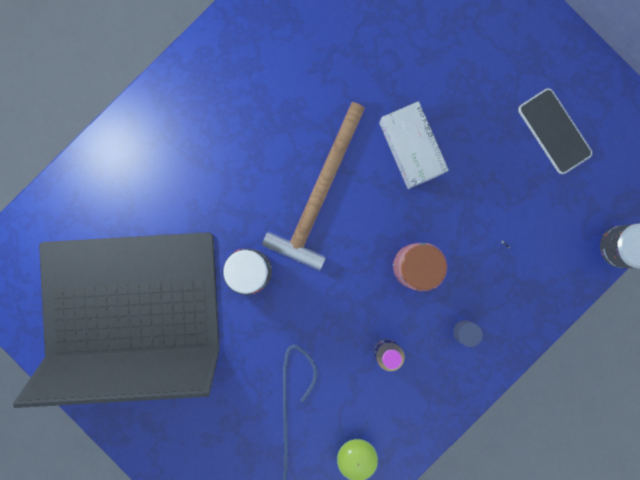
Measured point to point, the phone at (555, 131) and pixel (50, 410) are 5 ft apart.
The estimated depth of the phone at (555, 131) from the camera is 5 ft.
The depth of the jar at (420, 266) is 5 ft.
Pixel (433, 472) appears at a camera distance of 8 ft.
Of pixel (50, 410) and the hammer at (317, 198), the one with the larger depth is pixel (50, 410).
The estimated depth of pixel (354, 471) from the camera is 5 ft.
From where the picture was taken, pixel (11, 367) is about 8 ft away.
